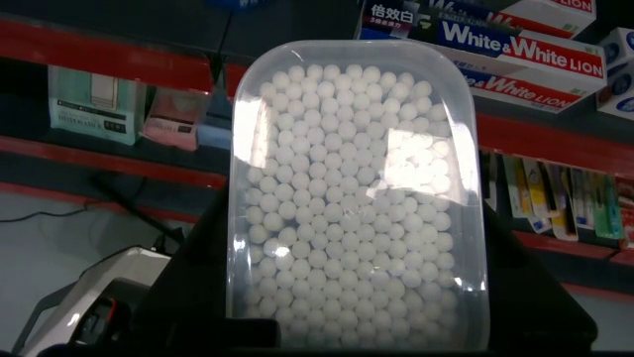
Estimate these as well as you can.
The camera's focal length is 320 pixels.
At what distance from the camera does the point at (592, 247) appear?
Seen from the camera, the point at (592, 247) lies at a depth of 73.2 centimetres.
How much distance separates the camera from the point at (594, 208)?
The depth at the point at (594, 208) is 74.4 centimetres.
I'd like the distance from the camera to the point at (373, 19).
The image puts the point at (373, 19) at a depth of 27.4 centimetres.
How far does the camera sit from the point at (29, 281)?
The point at (29, 281) has a depth from the camera of 107.0 centimetres.
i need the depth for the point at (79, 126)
The point at (79, 126) appears at a camera distance of 67.7 centimetres.
